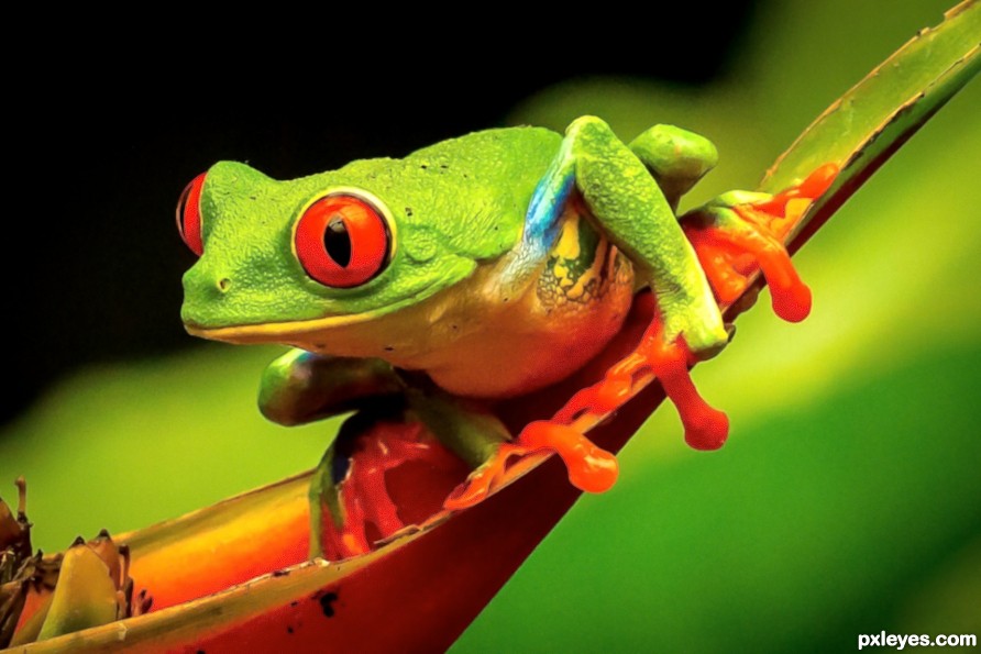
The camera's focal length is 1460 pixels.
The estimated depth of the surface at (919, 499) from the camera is 15.1 cm.
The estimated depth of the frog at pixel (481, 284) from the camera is 12.3 cm.
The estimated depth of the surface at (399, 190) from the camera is 12.0 cm.
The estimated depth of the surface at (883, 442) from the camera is 15.3 cm.
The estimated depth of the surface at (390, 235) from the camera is 11.4 cm.
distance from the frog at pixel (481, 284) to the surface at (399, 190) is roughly 1.1 cm
